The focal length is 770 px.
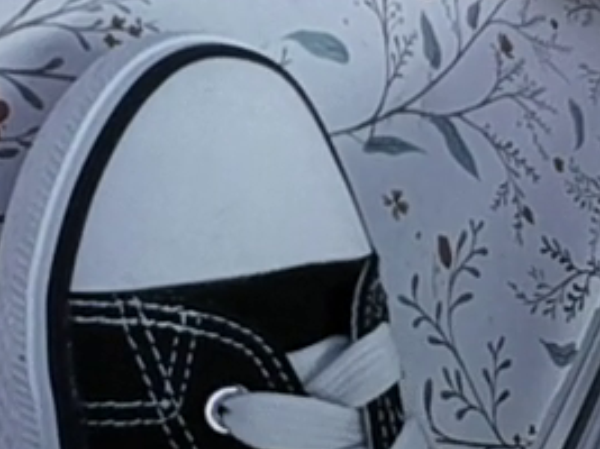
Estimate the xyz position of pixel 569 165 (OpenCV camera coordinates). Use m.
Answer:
(0.122, -0.027, 0.332)

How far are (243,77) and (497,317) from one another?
0.150 meters

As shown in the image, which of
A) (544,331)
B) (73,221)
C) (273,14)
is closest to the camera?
(73,221)

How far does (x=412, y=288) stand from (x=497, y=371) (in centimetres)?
4.9

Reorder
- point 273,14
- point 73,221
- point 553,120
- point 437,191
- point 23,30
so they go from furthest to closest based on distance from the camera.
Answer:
1. point 553,120
2. point 437,191
3. point 273,14
4. point 23,30
5. point 73,221

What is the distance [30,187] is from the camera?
0.137 meters

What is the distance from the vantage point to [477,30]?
30.6 cm

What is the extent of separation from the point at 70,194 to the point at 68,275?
1.5 centimetres

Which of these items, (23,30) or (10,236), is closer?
(10,236)

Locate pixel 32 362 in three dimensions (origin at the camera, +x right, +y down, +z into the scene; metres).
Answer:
(-0.047, 0.024, 0.127)

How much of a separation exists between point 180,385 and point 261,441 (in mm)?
18

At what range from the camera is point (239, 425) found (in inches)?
5.28

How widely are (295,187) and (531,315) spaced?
0.159 meters

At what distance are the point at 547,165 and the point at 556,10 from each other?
103 mm

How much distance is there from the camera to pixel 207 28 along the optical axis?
0.208 metres

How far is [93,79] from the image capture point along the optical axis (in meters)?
0.144

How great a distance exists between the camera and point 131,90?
0.460 ft

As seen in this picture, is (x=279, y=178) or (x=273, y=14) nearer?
(x=279, y=178)

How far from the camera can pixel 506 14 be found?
1.077ft

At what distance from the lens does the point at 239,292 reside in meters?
0.139

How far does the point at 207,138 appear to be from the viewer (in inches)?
5.67

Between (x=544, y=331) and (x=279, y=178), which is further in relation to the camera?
(x=544, y=331)

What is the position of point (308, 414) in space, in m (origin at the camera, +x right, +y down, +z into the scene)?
(0.002, 0.035, 0.137)
